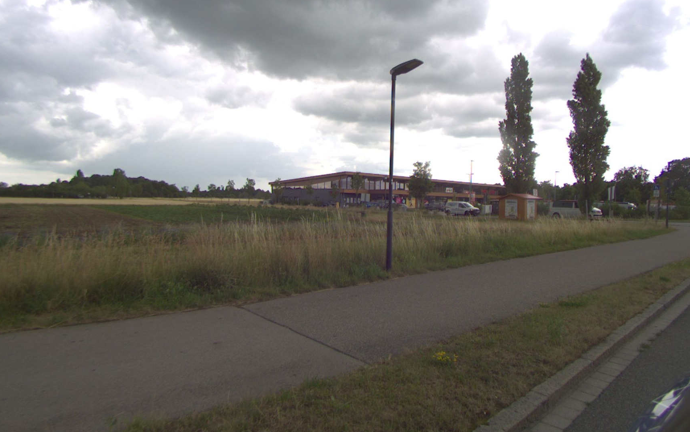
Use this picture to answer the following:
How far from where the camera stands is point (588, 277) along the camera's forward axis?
312 inches

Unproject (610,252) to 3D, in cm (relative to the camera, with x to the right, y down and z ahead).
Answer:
(821, 107, 1239)

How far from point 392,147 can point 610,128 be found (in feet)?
123

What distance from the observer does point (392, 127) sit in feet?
26.6

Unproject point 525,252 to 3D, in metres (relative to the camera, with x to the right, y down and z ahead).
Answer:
(5.20, 0.99, 11.55)

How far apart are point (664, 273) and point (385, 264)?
17.9 feet

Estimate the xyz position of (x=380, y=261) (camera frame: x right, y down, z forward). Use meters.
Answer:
(0.75, 0.93, 8.46)

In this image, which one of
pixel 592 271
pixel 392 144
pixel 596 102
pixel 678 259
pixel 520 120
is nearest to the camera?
pixel 392 144

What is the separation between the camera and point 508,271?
8.62 meters

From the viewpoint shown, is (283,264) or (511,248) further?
(511,248)

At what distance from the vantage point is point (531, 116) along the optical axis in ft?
142

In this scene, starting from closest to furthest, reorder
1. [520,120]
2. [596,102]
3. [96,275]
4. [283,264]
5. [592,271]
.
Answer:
[96,275] → [283,264] → [592,271] → [596,102] → [520,120]

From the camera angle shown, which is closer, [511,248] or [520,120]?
[511,248]

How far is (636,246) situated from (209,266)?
47.6 feet

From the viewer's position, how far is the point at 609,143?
1457 inches

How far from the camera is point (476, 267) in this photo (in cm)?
923

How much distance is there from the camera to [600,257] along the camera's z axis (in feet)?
36.1

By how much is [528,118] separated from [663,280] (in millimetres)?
40658

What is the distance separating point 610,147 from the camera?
1454 inches

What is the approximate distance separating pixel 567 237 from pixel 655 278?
7.71 m

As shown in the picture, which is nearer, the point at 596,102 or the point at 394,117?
the point at 394,117

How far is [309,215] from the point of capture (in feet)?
123

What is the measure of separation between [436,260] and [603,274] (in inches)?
134
